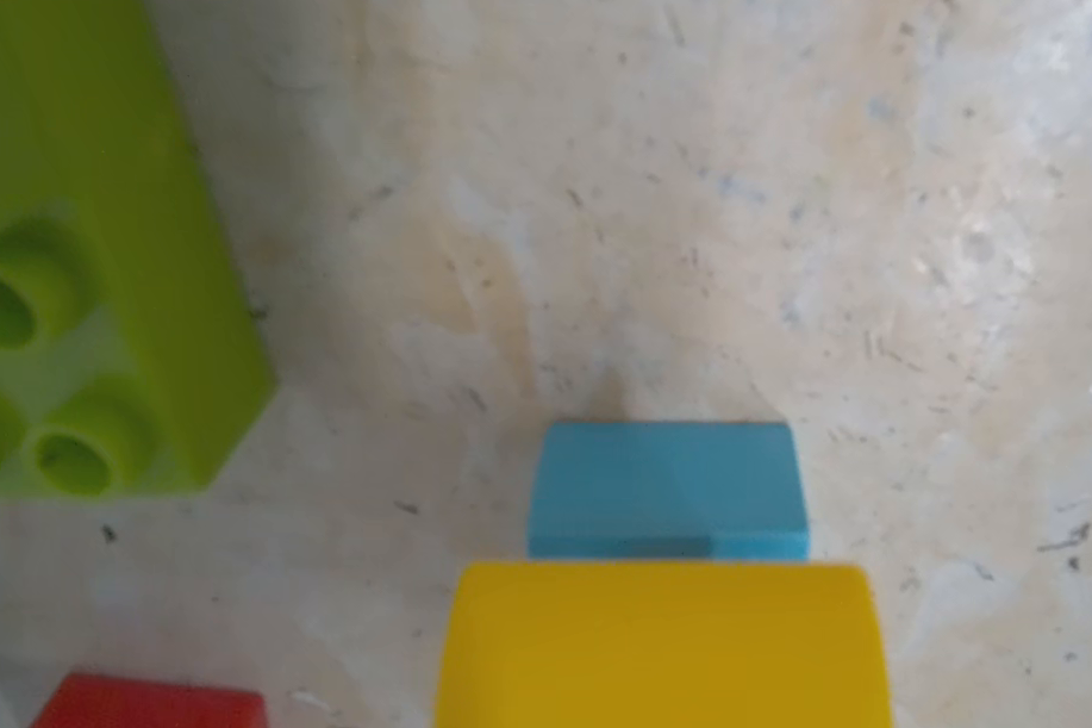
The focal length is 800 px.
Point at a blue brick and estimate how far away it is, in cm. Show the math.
Location: (644, 490)
Opposite edges: (534, 489), (802, 492)
Span in the image = √((802 - 534)² + (492 - 489)²) = 268 px
Physical span ≈ 3.0 cm
Distance = focal length × physical span / span in the image = 800 × 3.0 / 268 = 9.0 cm
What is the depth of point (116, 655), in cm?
12.4
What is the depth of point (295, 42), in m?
0.077
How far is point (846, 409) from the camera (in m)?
0.100
